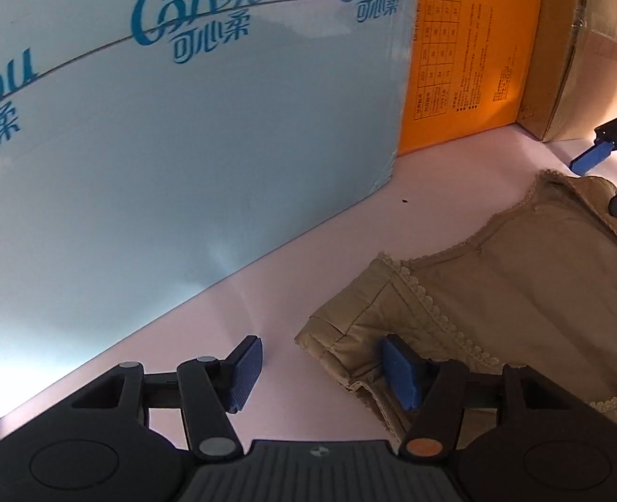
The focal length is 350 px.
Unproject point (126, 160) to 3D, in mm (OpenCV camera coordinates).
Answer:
(-74, -37, 127)

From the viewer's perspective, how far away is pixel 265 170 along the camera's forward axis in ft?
0.590

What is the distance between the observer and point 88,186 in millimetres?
122

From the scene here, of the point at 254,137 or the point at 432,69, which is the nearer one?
the point at 254,137

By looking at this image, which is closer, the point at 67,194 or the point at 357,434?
the point at 67,194

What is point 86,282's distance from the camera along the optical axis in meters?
0.145

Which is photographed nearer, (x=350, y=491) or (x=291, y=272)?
(x=350, y=491)

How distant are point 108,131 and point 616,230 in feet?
1.082

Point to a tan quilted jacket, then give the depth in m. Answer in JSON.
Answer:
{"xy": [532, 283], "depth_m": 0.185}

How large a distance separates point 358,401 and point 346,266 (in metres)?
0.089

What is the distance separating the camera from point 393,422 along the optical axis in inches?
5.42

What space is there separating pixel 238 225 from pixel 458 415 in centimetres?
15.1

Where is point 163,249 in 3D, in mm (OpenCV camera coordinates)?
(-73, -1, 167)

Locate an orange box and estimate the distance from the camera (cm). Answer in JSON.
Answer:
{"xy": [466, 47], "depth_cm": 23.7}

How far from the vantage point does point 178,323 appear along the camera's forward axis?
0.195 meters

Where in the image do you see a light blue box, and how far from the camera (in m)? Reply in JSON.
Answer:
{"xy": [169, 151], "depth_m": 0.138}

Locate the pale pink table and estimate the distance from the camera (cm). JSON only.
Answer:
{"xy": [329, 254], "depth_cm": 23.0}

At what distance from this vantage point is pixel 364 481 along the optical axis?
0.049 meters

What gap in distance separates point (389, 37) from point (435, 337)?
0.548 ft

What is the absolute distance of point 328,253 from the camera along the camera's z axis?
231mm

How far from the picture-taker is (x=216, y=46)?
0.401 ft
